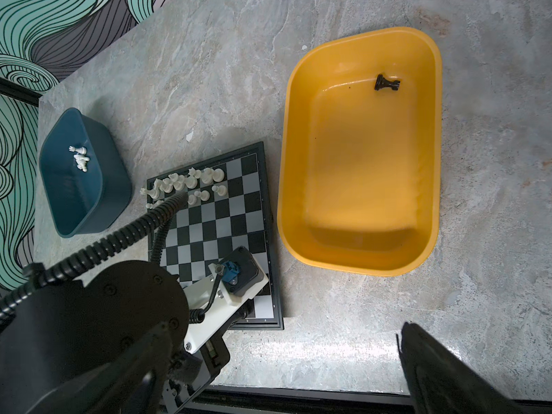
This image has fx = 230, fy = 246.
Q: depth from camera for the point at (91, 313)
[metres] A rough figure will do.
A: 0.11
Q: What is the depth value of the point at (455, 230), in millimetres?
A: 255
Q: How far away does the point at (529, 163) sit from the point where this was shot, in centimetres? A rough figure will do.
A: 23
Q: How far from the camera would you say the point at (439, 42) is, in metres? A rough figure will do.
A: 0.28
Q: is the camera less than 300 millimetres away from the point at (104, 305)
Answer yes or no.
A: Yes
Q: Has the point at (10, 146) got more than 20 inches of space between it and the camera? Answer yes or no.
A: Yes
